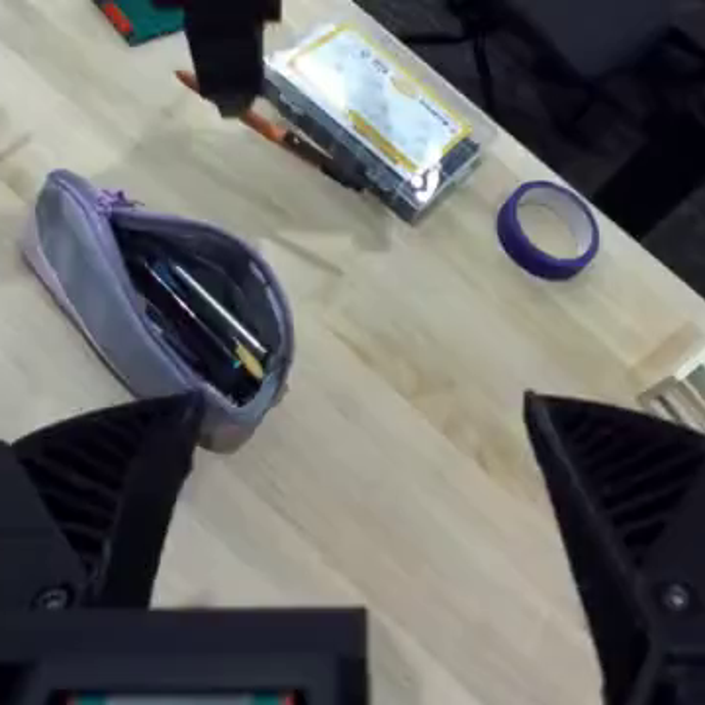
**Let's figure out how wide the bag at (94, 232) is. Reply in plain English.**
Around 4.5 inches, I'd say.

**how long the bag at (94, 232) is? Reply in plain English.**
around 8.3 inches

